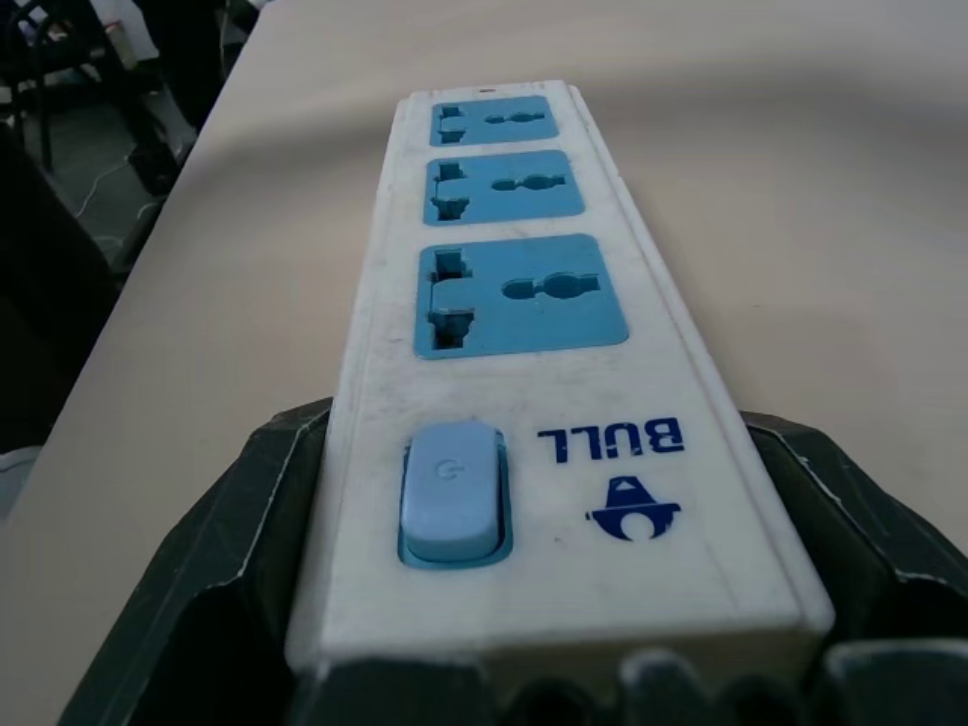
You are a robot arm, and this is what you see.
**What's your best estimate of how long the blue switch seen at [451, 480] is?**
about 1.6 cm

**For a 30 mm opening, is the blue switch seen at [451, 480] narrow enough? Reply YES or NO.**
YES

